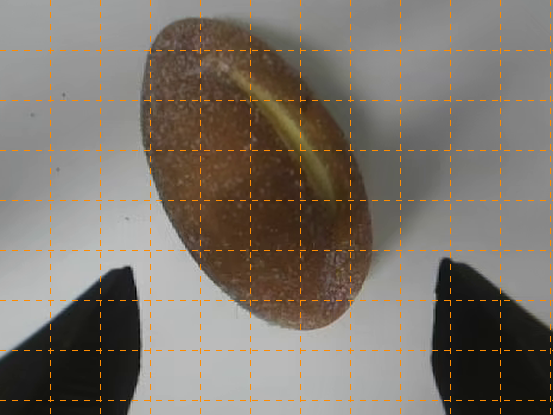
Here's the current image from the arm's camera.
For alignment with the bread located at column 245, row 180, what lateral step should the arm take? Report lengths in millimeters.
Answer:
Left by 11 millimeters
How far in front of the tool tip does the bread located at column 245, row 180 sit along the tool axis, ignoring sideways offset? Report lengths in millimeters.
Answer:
56 millimeters
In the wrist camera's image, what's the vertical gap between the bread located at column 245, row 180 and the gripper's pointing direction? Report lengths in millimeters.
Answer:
Up by 3 millimeters
